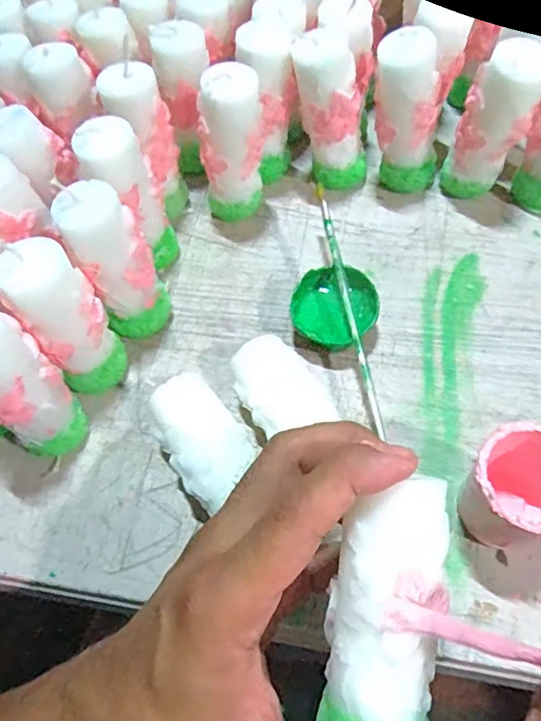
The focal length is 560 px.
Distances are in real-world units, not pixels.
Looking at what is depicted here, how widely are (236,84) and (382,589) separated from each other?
0.30m

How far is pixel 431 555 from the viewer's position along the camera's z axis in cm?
19.2

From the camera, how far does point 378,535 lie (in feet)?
0.63

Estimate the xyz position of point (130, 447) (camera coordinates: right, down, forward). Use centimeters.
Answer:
(-8.5, 5.3, 34.0)

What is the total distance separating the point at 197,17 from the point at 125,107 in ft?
0.33

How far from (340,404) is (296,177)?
0.658ft

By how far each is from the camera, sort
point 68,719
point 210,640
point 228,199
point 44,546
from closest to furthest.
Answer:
1. point 210,640
2. point 68,719
3. point 44,546
4. point 228,199

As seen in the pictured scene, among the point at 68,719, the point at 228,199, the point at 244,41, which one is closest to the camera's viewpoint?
the point at 68,719

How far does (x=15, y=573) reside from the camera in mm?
314

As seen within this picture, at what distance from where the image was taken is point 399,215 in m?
0.42

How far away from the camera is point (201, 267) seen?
403mm

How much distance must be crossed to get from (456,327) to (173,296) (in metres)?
0.19

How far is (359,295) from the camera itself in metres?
0.35

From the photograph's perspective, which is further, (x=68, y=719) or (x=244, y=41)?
(x=244, y=41)

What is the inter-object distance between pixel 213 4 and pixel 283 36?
0.255 ft

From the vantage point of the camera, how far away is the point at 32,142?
0.35 metres

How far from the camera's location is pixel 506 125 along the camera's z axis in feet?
1.19

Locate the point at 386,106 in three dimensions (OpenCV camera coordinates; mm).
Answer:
(77, -170, 374)

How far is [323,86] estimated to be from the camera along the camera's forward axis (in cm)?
36.1

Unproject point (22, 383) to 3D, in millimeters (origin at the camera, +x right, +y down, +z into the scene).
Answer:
(-123, 11, 278)

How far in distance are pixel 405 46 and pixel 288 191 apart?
0.427 ft

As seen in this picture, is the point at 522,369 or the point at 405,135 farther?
the point at 405,135

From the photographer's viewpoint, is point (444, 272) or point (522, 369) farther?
point (444, 272)
